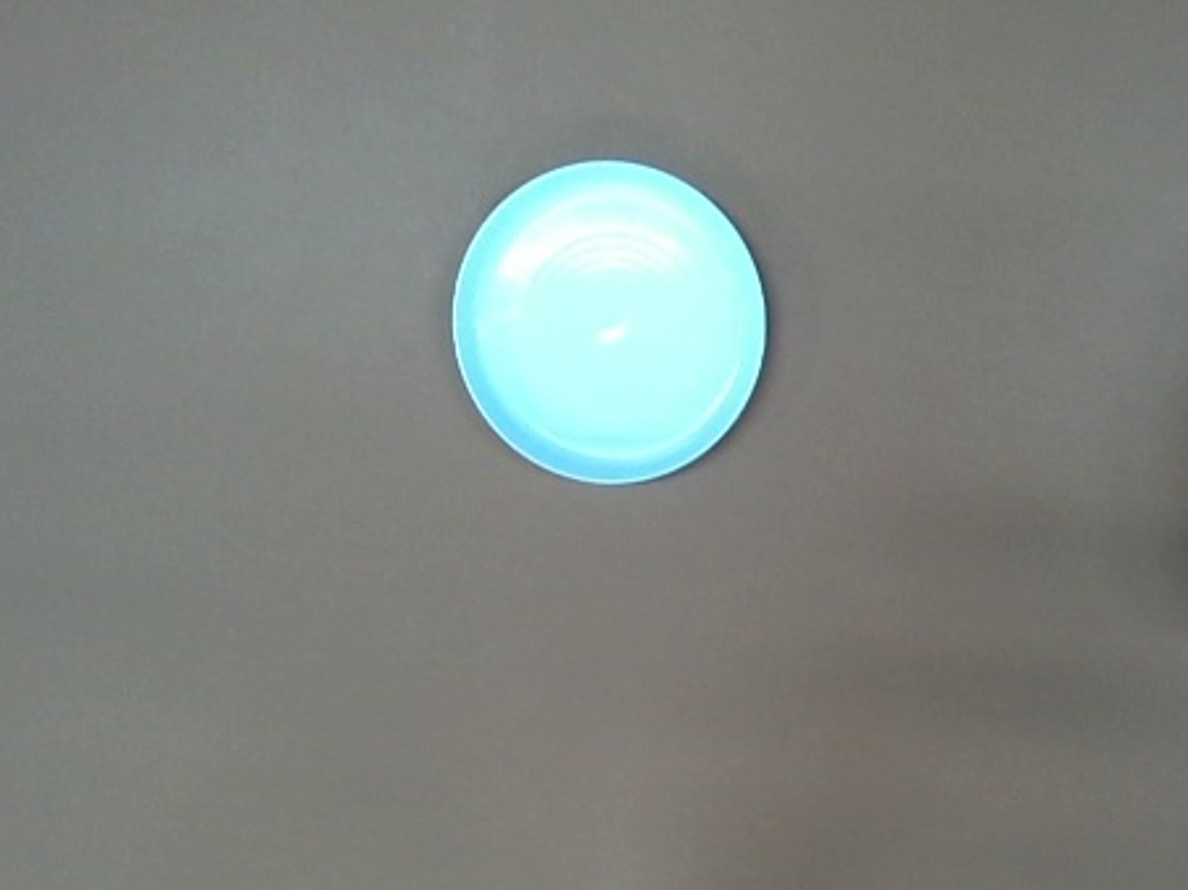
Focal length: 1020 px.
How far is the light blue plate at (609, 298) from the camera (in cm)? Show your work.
Physical span ≈ 18.6 cm
Edge pixels: (609, 161), (609, 483)
Span in the image = 483 - 161 = 322 px
Distance from the camera = focal length * physical span / span in the image = 1020 * 18.6 / 322 = 58.9 cm
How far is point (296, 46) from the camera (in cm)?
58.8
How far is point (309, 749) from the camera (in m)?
0.687
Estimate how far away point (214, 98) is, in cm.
59.6
